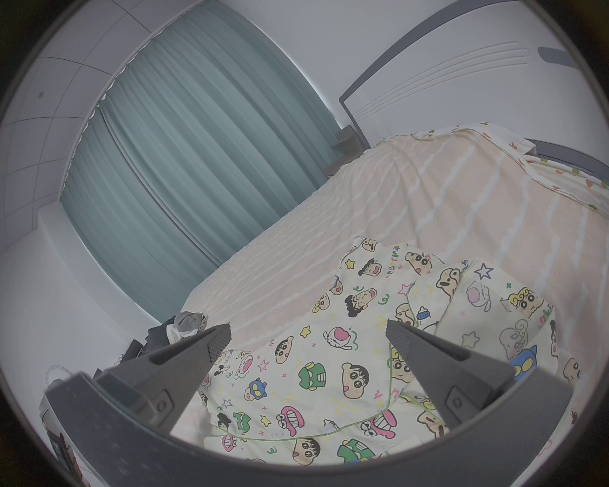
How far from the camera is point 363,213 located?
0.48 m

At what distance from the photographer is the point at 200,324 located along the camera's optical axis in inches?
24.36

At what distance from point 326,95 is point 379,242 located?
4.439 feet

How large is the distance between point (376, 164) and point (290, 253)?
18.16 inches

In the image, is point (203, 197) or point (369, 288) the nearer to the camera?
point (369, 288)

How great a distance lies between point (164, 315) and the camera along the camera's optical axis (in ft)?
5.89

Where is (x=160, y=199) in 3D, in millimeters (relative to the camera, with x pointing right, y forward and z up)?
(-1380, 1251, 425)

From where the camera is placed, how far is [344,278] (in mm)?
331

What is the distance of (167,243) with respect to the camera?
1.44m

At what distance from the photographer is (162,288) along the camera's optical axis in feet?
5.34

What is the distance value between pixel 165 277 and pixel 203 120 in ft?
5.66

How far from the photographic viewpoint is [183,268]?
1.57 meters

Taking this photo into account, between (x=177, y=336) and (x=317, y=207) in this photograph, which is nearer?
(x=177, y=336)

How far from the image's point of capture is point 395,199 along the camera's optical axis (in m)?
0.39

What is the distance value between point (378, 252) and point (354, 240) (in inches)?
4.36

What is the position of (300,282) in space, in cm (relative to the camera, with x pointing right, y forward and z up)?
(-0.9, 45.4, -10.9)

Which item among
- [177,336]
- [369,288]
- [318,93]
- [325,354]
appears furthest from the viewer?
[318,93]

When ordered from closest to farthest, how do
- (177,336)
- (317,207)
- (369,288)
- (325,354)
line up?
(325,354) < (369,288) < (177,336) < (317,207)

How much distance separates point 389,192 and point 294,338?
0.44 metres

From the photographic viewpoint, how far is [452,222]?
0.23 meters

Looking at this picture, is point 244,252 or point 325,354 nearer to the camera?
point 325,354

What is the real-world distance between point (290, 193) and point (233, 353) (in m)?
1.31

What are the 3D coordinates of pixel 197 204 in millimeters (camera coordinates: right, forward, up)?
(-989, 1345, 370)
